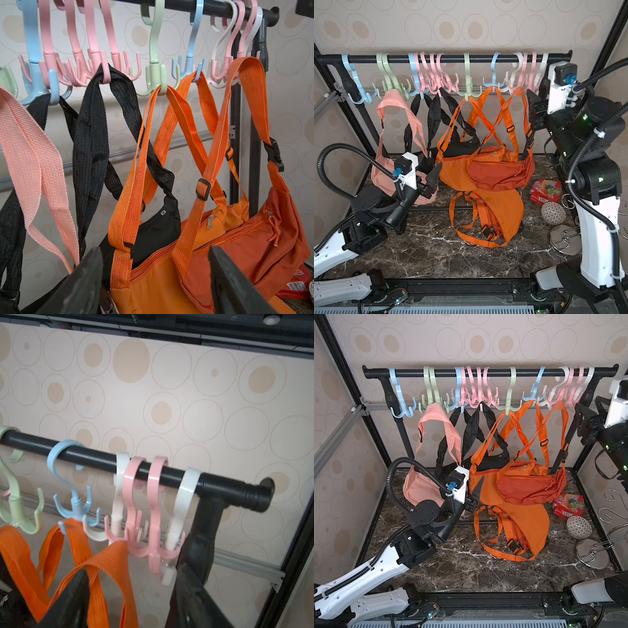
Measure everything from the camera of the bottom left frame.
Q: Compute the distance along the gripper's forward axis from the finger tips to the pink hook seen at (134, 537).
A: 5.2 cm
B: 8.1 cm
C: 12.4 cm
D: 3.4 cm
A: B
